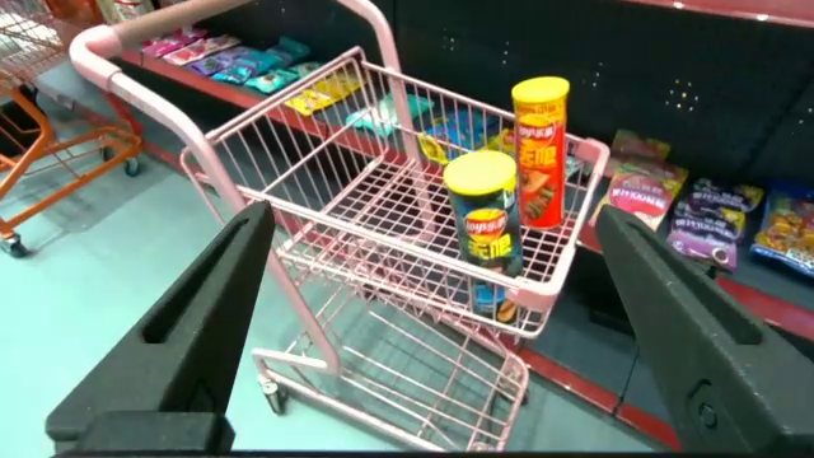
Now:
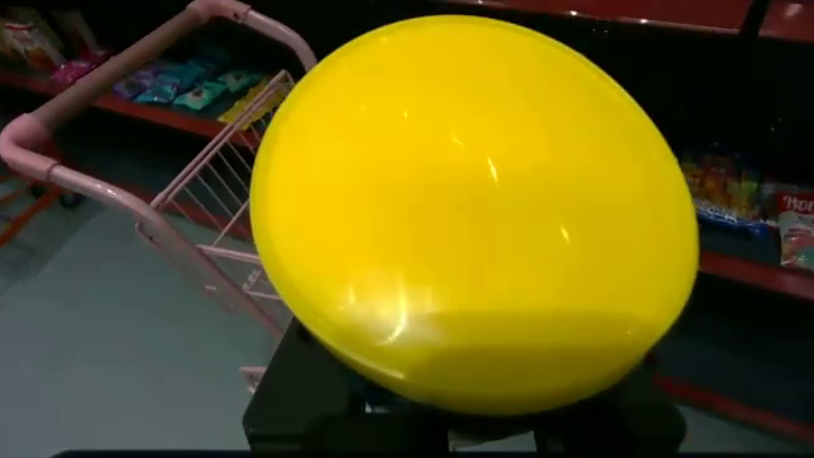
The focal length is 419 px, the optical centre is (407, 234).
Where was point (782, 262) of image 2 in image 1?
out of view
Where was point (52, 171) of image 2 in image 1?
[112, 78]
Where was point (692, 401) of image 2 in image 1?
out of view
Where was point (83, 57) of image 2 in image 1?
[175, 37]
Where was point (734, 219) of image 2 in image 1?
out of view
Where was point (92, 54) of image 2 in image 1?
[183, 35]
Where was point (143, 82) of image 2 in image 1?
[222, 62]
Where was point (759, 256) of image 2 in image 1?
out of view
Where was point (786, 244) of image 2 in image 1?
out of view
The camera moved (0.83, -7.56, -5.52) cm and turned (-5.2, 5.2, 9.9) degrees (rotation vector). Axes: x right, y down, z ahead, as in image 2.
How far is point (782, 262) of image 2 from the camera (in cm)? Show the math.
Same point in image 1: out of view, so can't triangulate
Depth ≈ 72.6 cm
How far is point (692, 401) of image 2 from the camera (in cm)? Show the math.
Same point in image 1: out of view, so can't triangulate
Depth ≈ 100.8 cm
